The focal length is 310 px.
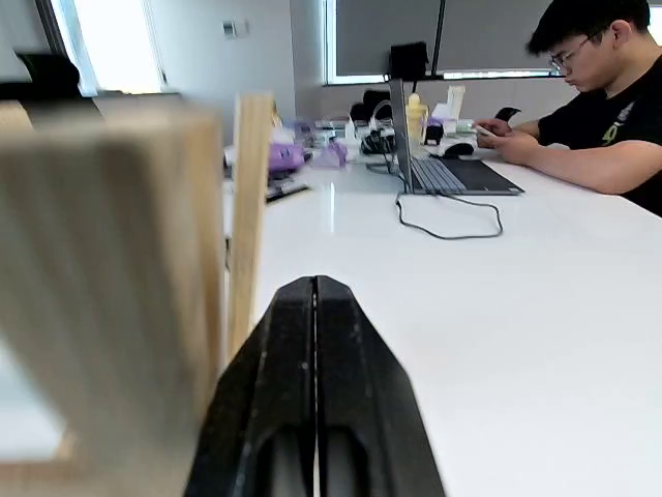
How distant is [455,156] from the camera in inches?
39.41

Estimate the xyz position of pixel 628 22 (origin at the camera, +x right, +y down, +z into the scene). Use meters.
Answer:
(0.695, -0.555, 0.687)

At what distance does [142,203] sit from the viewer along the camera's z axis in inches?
2.49

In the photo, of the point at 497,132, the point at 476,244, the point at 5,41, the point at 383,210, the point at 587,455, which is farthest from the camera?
the point at 5,41

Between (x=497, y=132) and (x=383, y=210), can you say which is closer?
(x=383, y=210)

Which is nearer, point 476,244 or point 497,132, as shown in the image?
point 476,244

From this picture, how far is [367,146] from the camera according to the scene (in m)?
1.093

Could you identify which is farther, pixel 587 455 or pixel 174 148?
pixel 587 455

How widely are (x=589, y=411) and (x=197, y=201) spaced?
33.8 centimetres

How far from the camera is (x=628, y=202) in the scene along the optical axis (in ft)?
2.134

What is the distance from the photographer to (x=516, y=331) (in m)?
0.339

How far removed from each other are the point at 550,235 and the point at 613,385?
1.059 feet

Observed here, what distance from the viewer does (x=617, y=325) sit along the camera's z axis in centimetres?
34.3

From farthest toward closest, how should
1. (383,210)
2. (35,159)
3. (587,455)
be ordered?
(383,210) > (587,455) > (35,159)

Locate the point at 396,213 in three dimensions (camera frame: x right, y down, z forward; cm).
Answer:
(14.7, -10.5, 62.8)

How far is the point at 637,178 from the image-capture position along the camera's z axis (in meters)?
0.661

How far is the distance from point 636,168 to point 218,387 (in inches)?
36.59

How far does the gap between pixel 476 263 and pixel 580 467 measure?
0.934 feet

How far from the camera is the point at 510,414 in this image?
0.257 meters

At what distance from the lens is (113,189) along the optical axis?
6.2 centimetres

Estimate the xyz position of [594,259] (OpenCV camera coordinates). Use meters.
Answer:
(0.398, -0.010, 0.461)

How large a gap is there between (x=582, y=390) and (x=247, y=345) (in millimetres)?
333

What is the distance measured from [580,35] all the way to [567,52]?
4.2 cm
